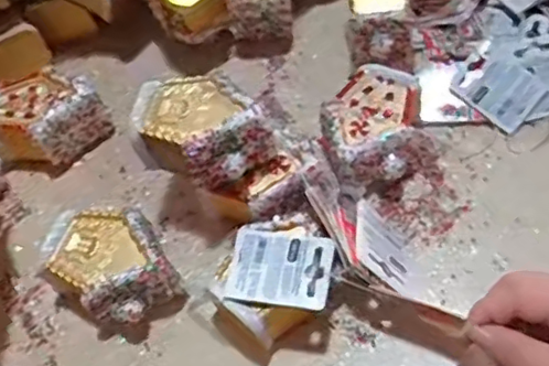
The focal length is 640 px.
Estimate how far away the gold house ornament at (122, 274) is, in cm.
41.0
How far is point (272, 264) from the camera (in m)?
0.369
